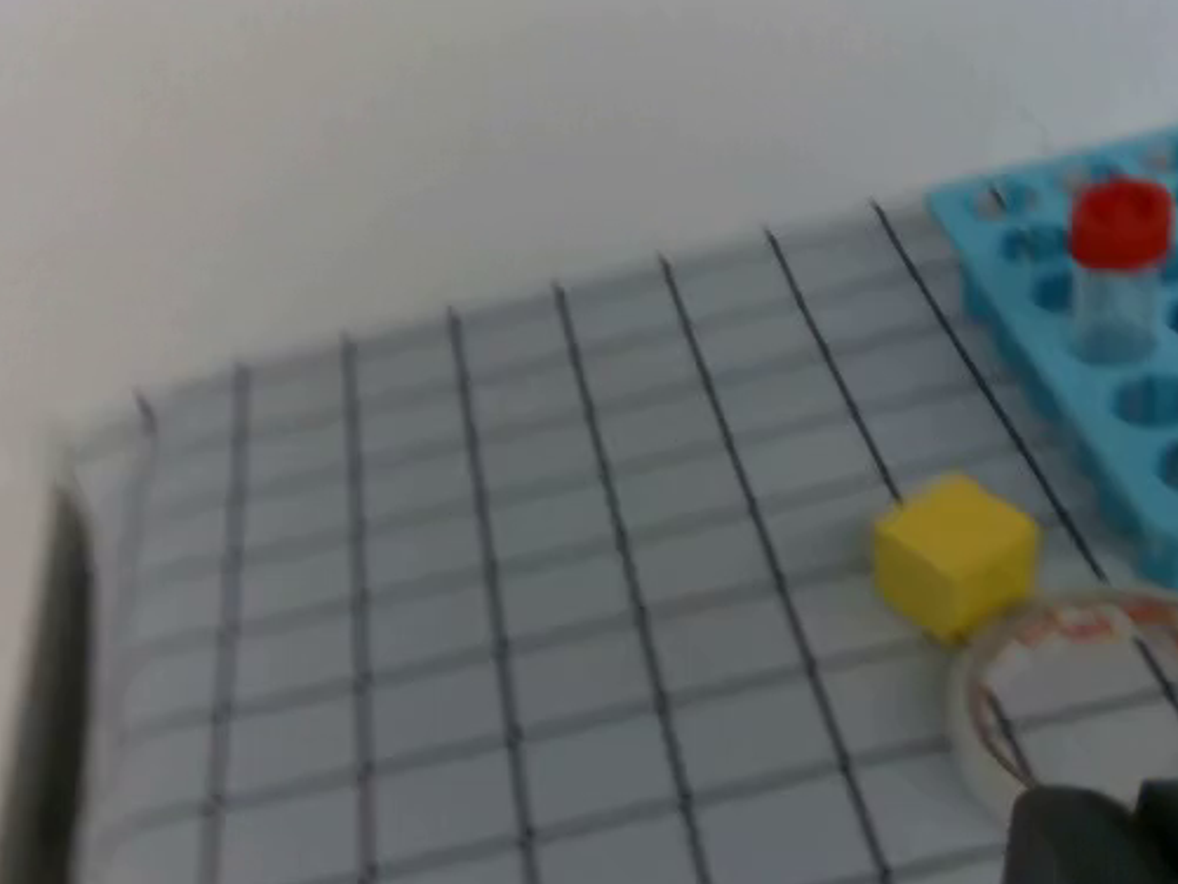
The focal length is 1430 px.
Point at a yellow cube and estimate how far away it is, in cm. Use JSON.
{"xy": [953, 548], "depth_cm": 44.8}
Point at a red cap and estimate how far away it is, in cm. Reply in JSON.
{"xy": [1120, 217], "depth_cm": 44.6}
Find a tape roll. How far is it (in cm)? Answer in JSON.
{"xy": [1094, 617], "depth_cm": 45.2}
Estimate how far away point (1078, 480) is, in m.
0.513
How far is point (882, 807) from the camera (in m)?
0.426
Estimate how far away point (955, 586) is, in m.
0.444
